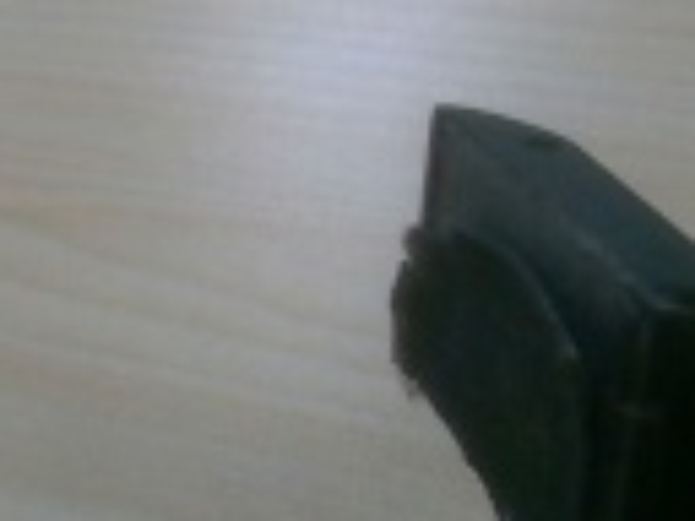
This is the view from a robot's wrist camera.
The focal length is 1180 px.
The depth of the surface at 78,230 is 19.4 centimetres.
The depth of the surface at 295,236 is 19.6 centimetres.
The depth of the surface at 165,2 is 24.6 centimetres.
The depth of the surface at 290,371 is 17.5 centimetres.
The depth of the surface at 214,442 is 16.5 centimetres.
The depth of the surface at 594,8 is 24.9 centimetres.
